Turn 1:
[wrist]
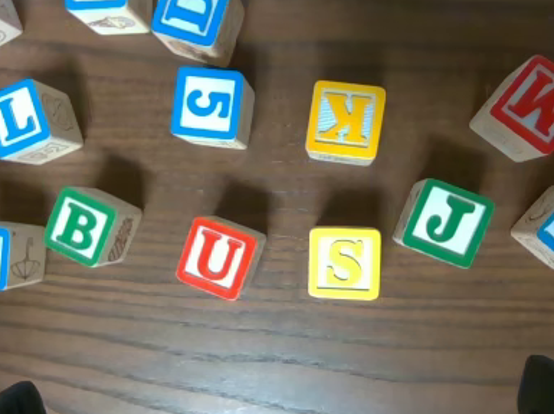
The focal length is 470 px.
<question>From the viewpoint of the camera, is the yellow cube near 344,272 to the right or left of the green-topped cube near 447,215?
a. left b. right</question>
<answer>a.</answer>
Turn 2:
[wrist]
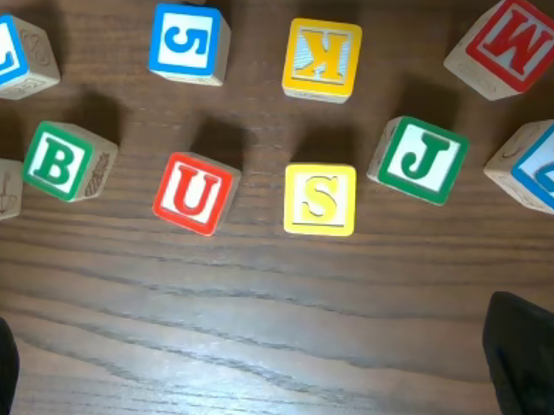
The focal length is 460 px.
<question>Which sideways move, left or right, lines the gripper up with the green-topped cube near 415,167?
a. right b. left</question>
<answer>a.</answer>
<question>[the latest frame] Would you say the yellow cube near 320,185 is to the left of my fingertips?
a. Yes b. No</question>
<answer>b.</answer>
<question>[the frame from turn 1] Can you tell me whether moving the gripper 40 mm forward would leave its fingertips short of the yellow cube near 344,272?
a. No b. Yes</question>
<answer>b.</answer>
